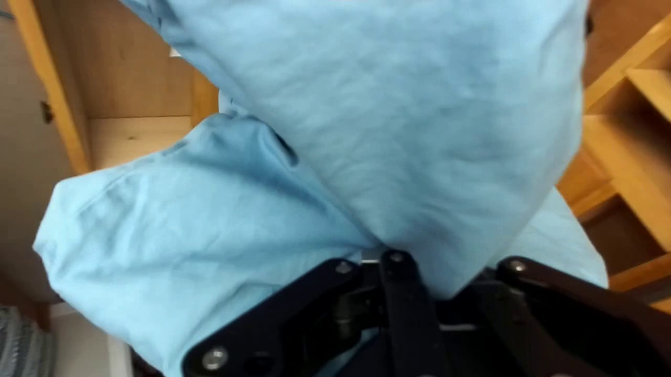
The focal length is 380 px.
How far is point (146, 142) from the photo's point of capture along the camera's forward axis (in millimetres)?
605

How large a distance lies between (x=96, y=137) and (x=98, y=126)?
2.2cm

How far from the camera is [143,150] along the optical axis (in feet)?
1.956

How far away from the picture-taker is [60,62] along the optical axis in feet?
1.417

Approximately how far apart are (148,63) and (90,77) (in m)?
0.082

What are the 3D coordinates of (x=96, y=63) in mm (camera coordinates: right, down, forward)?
(-331, -175, 528)

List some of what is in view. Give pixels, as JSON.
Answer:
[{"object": "towel", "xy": [408, 130]}]

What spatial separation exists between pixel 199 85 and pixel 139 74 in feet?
0.675

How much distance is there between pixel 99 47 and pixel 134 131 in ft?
0.456

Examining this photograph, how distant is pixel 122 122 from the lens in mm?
615

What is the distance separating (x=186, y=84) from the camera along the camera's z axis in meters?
0.599

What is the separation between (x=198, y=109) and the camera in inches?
17.54

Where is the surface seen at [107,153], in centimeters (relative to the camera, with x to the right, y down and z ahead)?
(-34.6, -5.6, 57.7)

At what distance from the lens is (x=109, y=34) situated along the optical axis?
1.633 ft

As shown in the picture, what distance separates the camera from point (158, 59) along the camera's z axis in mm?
548
